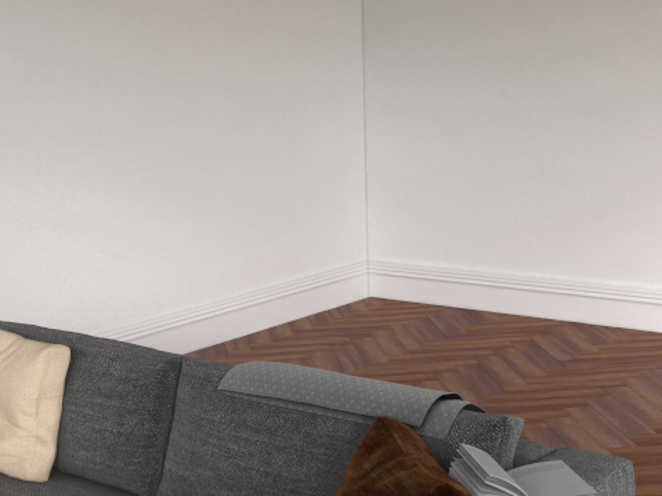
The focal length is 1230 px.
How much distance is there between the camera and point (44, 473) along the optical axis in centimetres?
371

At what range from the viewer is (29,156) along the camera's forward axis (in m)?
5.88

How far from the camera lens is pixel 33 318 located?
5.95m

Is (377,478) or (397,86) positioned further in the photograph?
(397,86)

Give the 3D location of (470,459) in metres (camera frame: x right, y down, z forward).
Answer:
(0.32, 0.48, 2.77)

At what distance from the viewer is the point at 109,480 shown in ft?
12.0

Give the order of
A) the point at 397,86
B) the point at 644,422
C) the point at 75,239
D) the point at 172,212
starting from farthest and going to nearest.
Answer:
the point at 397,86 > the point at 172,212 > the point at 75,239 > the point at 644,422

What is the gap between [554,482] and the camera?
2762 mm

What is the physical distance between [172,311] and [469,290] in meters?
1.97

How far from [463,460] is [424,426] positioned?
0.20 meters

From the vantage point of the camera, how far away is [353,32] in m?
7.82

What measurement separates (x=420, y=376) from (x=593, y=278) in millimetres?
1511

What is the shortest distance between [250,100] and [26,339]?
3487 mm

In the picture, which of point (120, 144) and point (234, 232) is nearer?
point (120, 144)

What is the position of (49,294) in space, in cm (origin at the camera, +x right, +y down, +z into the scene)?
(-140, 23, 602)

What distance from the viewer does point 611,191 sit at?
276 inches

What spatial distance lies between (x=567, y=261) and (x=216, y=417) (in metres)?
4.21

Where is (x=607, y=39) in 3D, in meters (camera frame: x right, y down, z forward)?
(1.49, -1.12, 6.92)

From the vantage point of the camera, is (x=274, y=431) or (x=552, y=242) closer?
(x=274, y=431)

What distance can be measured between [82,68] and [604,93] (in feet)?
9.37

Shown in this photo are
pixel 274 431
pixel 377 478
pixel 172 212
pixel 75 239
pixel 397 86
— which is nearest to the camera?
pixel 377 478

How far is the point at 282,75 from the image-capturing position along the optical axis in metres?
7.31

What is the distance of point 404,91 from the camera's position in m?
7.77
